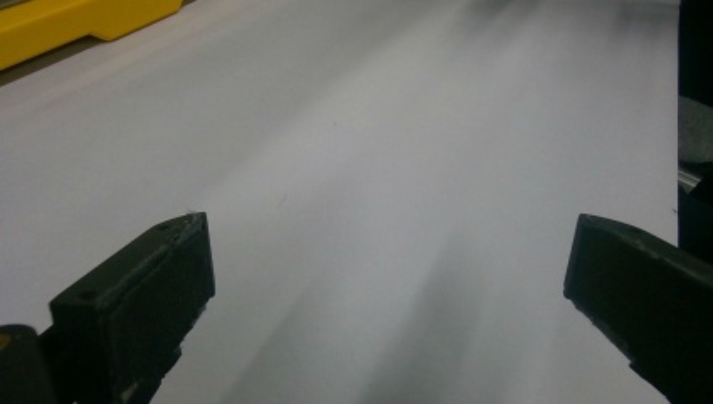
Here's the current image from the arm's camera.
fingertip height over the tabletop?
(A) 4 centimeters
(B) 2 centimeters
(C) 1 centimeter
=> A
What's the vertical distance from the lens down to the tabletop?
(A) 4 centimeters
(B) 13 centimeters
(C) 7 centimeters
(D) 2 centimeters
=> B
